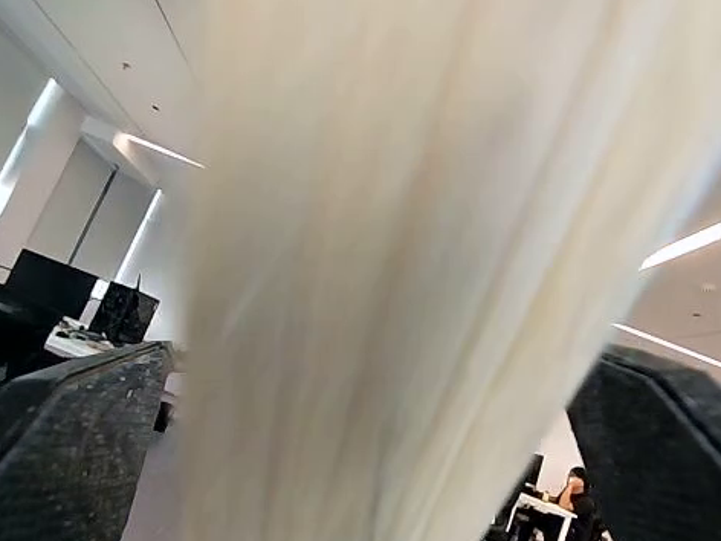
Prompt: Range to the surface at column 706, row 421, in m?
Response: About 0.060 metres.

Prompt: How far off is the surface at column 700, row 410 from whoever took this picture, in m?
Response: About 0.062 metres.

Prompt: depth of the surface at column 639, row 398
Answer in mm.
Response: About 69 millimetres.

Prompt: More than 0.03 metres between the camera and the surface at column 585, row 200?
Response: Yep.

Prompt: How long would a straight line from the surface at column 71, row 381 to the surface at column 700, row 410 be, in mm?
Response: About 90 millimetres.

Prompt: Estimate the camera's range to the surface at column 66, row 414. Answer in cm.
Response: About 6.2 centimetres.

